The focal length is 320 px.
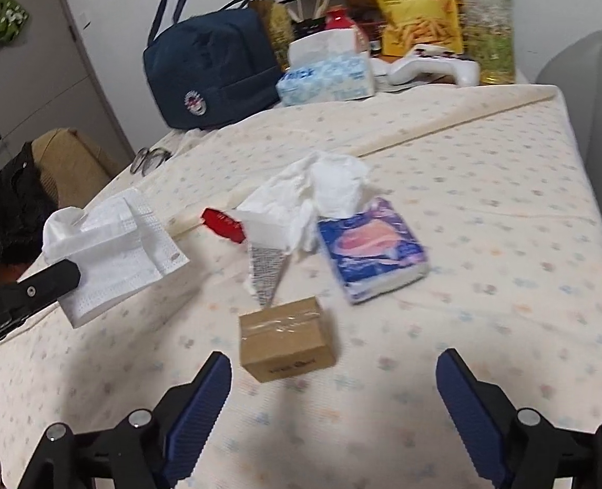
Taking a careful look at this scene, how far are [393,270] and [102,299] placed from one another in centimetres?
18.0

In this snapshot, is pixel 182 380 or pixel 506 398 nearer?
pixel 506 398

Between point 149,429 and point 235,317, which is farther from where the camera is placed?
point 235,317

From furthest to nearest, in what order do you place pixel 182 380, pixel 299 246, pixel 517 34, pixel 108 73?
pixel 108 73 > pixel 517 34 > pixel 299 246 > pixel 182 380

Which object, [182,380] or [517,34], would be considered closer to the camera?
[182,380]

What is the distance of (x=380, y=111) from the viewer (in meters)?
0.364

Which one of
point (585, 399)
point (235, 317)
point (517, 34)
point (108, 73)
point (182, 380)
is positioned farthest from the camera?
point (108, 73)

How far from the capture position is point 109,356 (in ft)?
0.712

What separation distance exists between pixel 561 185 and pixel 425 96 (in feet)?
0.696

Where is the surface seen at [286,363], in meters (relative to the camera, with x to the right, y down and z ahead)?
(-0.008, 0.061, 0.158)

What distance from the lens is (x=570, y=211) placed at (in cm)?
19.4

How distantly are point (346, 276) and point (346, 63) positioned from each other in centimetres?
36.1

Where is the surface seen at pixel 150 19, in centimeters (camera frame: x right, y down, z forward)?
(-67.5, -97.9, 103.2)

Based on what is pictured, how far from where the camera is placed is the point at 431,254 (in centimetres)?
20.4

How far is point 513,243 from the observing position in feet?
0.622

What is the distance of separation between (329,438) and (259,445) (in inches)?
1.48

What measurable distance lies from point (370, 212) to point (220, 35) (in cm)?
37.5

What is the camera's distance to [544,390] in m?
0.117

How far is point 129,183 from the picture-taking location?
476 mm

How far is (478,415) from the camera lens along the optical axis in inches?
2.76

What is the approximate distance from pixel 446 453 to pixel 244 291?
0.548 feet

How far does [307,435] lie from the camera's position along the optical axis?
0.467ft

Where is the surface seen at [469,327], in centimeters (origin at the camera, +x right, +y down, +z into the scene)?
(9.4, 4.6, 15.9)
